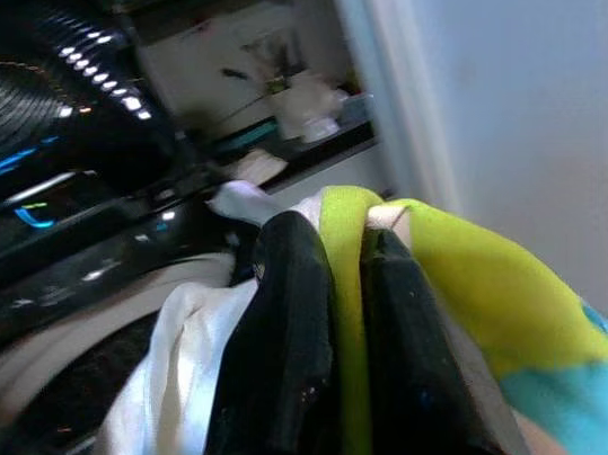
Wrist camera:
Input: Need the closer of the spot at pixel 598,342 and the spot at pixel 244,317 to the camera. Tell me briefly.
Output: The spot at pixel 244,317, it seems.
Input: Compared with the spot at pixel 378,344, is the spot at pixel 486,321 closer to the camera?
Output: no
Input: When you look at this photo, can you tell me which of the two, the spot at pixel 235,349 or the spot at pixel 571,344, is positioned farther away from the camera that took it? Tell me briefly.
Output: Probably the spot at pixel 571,344.
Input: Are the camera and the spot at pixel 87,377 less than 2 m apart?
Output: yes
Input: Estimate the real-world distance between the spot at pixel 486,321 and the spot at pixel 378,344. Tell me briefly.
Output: Somewhere around 0.041 m.
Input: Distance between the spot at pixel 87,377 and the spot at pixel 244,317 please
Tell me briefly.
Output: Somewhere around 0.802 m.
